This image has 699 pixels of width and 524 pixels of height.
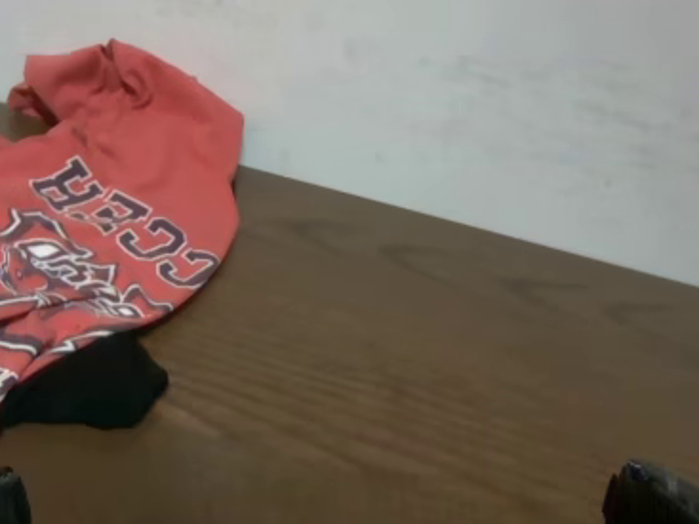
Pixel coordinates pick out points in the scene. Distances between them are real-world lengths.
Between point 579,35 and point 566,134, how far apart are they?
0.087 metres

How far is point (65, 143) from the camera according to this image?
17.01 inches

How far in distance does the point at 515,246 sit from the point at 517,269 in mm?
52

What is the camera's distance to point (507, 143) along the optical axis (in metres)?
0.596

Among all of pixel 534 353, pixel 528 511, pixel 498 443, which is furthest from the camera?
pixel 534 353

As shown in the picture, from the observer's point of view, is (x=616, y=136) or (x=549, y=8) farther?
(x=616, y=136)

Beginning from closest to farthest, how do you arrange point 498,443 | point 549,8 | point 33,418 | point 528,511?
1. point 33,418
2. point 528,511
3. point 498,443
4. point 549,8

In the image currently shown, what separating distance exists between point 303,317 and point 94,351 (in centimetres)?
15.2

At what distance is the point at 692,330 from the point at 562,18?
0.976 feet

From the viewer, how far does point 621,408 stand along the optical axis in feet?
1.420

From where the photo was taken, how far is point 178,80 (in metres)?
0.538

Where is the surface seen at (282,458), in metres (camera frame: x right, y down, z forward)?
(-0.035, 0.101, 0.315)

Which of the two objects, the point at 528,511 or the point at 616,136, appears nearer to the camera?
the point at 528,511

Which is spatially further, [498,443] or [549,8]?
[549,8]

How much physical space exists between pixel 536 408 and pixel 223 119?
0.357 meters

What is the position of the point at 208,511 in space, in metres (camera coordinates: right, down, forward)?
(-0.064, 0.114, 0.276)

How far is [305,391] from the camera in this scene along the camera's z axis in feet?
1.188

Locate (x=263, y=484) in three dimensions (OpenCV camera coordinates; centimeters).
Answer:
(-4.2, 10.9, 29.8)

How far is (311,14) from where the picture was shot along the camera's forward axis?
1.801ft

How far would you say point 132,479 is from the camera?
27.9 centimetres

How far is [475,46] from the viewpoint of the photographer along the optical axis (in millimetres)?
556

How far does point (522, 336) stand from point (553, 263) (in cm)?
15.5

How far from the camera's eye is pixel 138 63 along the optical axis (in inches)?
20.67
